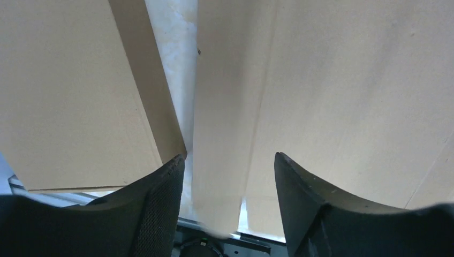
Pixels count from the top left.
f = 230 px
Question: Is the cardboard at (90, 134) sitting left or right of the fingertips? Format: JSON
Answer: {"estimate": "left"}

Question: If the end effector travels 20mm straight along where it's pointed, does it stop short of the cardboard at (90, 134)? Format: JSON
Answer: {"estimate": true}

